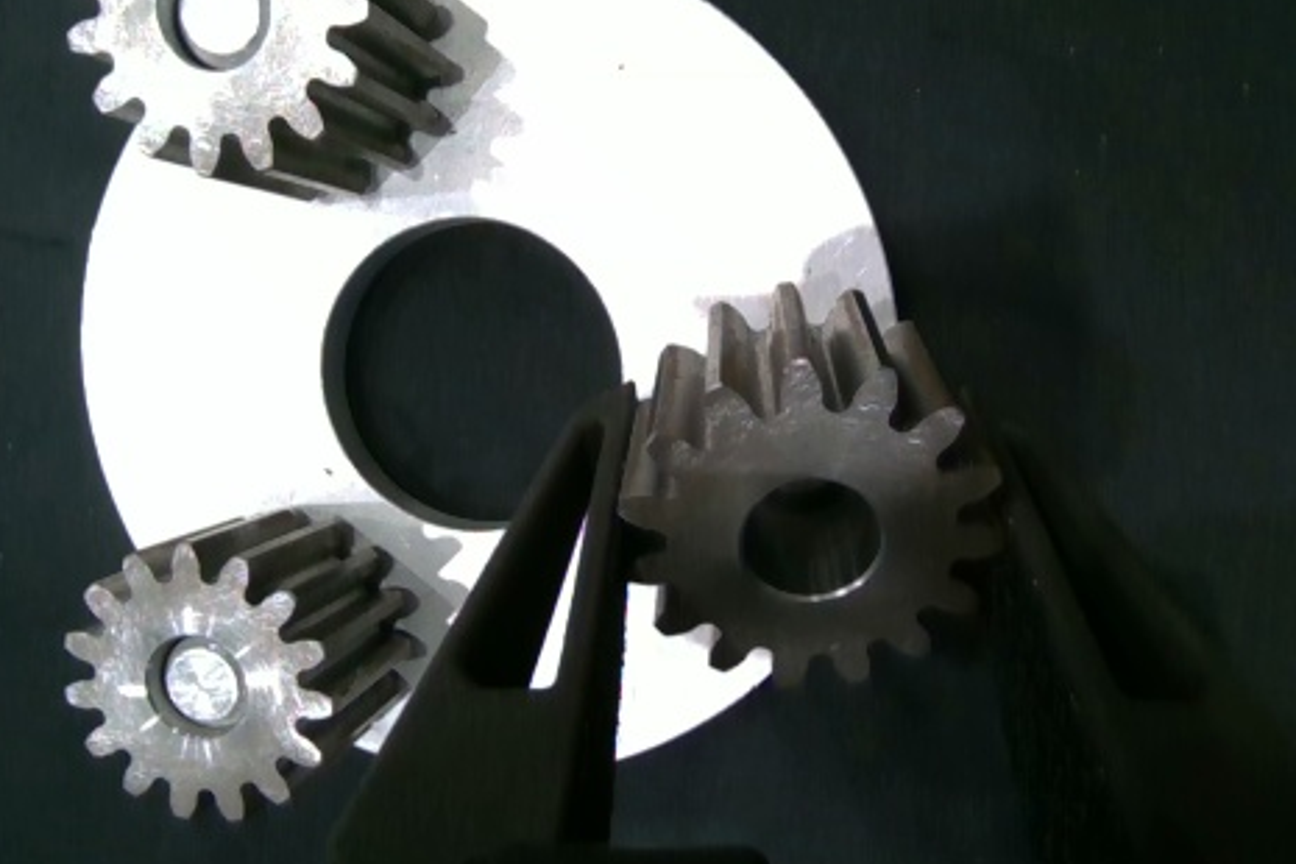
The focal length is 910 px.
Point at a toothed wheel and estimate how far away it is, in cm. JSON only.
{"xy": [804, 383], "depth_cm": 9.3}
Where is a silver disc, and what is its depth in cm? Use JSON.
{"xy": [642, 143], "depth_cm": 13.9}
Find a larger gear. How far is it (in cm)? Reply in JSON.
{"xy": [294, 110], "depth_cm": 11.6}
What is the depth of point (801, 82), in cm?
14.1
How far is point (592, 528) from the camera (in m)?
0.097
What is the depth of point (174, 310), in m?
0.149
